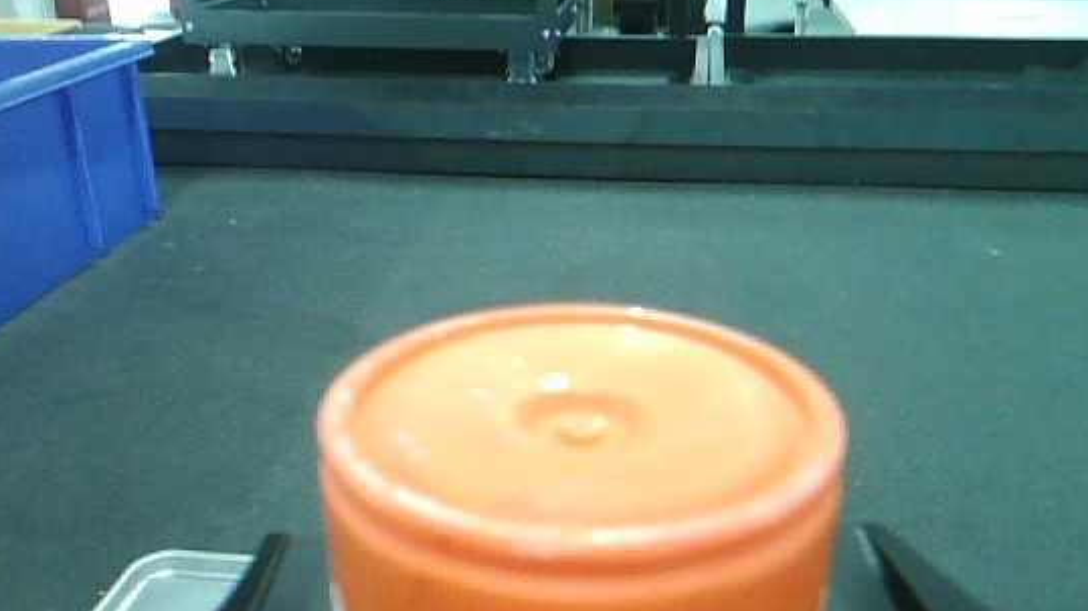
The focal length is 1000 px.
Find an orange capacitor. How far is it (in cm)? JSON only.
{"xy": [581, 496], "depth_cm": 7.2}
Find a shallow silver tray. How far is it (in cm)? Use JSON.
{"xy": [162, 599], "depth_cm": 48.6}
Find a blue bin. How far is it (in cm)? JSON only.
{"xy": [31, 144], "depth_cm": 77.4}
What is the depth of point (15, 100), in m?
0.745
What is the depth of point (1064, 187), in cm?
99.2
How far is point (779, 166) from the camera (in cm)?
102.5
